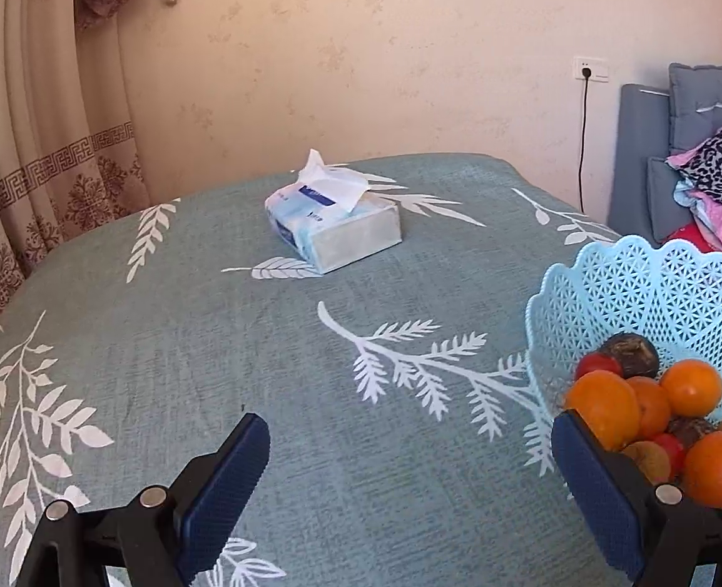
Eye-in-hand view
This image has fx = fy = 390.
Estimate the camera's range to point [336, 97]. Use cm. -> 101.3 cm.
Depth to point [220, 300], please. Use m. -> 0.326 m.
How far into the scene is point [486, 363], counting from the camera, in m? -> 0.236 m.
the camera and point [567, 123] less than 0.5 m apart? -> No.
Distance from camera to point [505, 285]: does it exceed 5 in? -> Yes.
